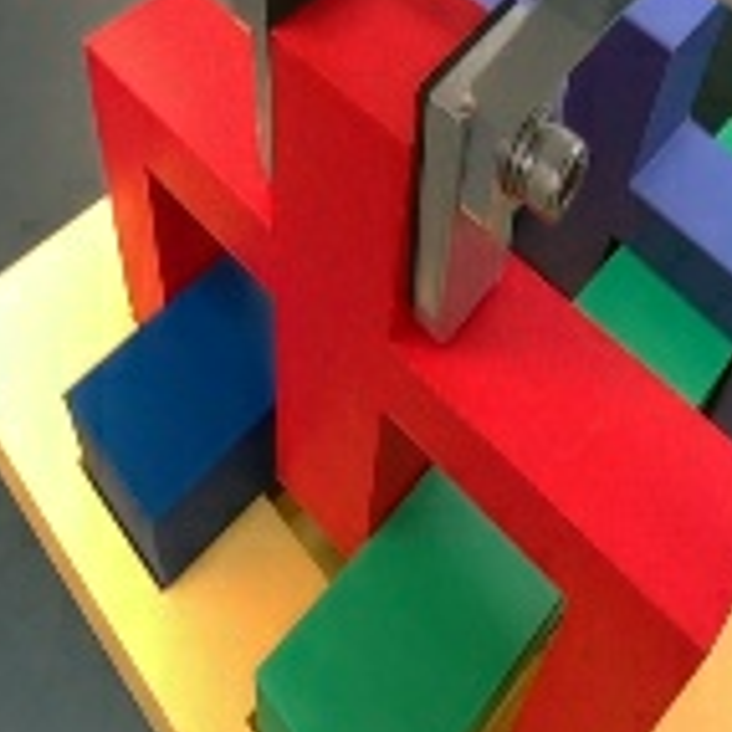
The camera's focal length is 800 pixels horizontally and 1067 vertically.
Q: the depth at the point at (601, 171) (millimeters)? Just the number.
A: 225
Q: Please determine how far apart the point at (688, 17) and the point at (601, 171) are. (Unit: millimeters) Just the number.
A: 38
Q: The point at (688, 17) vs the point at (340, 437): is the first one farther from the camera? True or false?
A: true
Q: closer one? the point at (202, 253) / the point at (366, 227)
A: point at (366, 227)
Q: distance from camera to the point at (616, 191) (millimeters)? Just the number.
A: 224
